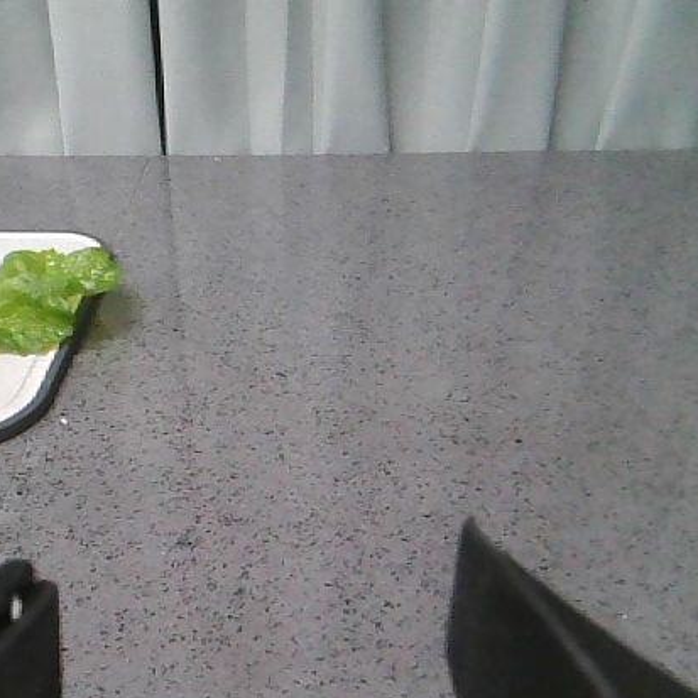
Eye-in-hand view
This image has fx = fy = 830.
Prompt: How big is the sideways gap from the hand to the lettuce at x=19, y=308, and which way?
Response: Just about 12.8 centimetres to the left.

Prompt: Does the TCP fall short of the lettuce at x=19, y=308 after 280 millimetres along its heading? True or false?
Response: True

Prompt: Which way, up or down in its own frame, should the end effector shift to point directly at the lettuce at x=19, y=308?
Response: Go down.

